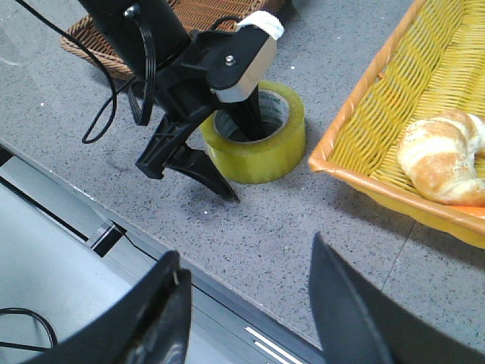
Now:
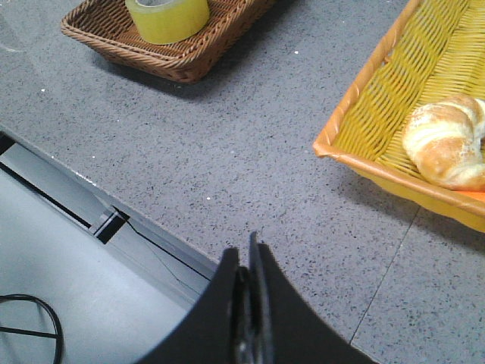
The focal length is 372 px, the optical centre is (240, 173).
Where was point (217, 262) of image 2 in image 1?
[213, 276]
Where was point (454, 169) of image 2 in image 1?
[448, 184]
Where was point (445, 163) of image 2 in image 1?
[440, 178]
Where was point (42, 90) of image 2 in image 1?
[41, 104]
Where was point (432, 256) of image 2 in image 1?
[428, 271]
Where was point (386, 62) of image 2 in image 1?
[380, 78]
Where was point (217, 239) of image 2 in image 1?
[214, 253]
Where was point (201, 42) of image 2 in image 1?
hidden
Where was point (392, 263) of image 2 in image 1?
[388, 278]
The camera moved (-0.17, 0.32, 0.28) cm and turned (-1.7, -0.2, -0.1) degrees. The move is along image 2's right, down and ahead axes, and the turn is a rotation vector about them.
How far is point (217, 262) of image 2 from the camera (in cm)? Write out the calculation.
Same point in image 1: (213, 276)
Lens distortion: small
With the camera's turn undone = (213, 276) rotated by (1.7, 0.2, 0.1) degrees = (214, 264)
Shift in x = 214 − 217 = -3 px, too small to triangulate
Depth by eye ≈ 33.8 cm
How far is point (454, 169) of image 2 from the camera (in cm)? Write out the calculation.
Same point in image 1: (448, 184)
Lens distortion: small
With the camera's turn undone = (448, 184) rotated by (1.7, 0.2, 0.1) degrees = (450, 173)
Shift in x = 450 − 454 = -4 px, too small to triangulate
Depth by eye ≈ 29.5 cm
